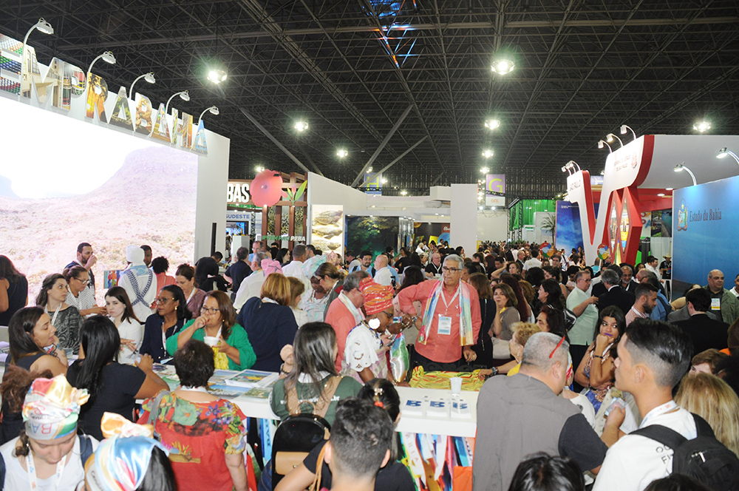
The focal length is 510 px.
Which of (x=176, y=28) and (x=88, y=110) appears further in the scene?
(x=176, y=28)

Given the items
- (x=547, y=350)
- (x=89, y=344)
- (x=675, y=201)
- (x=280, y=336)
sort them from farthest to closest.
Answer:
1. (x=675, y=201)
2. (x=280, y=336)
3. (x=89, y=344)
4. (x=547, y=350)

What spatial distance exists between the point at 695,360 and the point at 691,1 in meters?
10.3

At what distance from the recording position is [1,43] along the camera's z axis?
5059 mm

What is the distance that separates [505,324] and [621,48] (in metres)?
11.7

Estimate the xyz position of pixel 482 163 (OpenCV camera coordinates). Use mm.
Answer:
(6713, -4833, 30016)

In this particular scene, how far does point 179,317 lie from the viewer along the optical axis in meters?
3.75

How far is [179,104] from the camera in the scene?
18812mm

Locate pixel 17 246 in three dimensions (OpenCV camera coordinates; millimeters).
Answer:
(-3838, 12, 5527)

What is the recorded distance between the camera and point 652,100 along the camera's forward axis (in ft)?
51.8

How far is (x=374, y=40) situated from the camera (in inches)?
516

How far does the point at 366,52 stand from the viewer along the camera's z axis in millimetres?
14305

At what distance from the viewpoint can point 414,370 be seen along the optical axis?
11.1ft

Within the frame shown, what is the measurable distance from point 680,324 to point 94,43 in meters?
13.9

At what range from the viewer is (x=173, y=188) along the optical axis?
27.3ft

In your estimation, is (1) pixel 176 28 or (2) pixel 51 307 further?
(1) pixel 176 28

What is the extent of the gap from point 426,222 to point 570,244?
21.4 ft

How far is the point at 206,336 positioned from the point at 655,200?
1652 cm

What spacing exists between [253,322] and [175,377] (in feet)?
2.13

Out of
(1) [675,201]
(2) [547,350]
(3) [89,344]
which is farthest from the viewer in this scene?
(1) [675,201]

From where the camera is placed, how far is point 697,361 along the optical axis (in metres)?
2.55

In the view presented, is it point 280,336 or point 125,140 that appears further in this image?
point 125,140

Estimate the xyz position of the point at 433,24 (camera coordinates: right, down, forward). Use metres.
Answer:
(1.37, -4.74, 10.86)
